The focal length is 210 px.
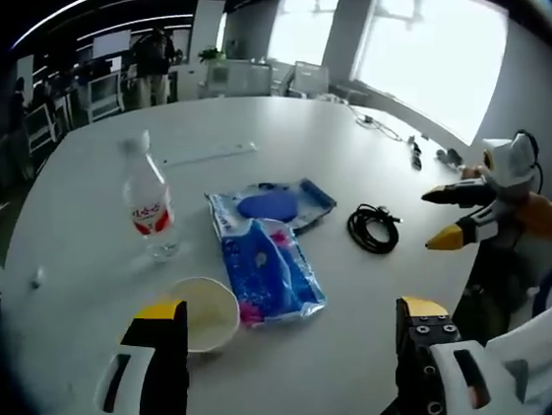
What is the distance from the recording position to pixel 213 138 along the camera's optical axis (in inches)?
21.59

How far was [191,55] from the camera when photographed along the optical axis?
3.86 m

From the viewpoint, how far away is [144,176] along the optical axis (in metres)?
0.18

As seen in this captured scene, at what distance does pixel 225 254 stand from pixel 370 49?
2.91m

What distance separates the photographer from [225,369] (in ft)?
0.56

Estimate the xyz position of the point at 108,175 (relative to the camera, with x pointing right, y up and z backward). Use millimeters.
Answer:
(-393, 77, -369)

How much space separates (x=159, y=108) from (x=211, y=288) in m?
0.88

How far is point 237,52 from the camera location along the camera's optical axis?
4427mm

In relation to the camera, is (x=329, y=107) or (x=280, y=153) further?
(x=329, y=107)

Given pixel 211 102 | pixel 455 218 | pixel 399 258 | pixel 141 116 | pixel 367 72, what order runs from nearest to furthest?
pixel 399 258 < pixel 455 218 < pixel 141 116 < pixel 211 102 < pixel 367 72

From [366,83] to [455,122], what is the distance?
4.030 ft

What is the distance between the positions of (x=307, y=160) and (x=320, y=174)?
0.07 m

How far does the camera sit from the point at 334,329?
0.22 m

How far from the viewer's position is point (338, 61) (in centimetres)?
226.0

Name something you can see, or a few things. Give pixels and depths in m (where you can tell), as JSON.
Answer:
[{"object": "thin cable", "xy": [372, 122]}, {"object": "blue printed plastic pack", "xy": [272, 275], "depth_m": 0.240}, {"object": "clear water bottle", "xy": [149, 206]}, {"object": "white paper cup", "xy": [203, 312]}]

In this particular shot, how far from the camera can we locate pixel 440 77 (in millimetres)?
1329

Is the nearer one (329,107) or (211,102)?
(211,102)

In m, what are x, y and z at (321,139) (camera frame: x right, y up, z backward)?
(0.149, 0.227, -0.661)
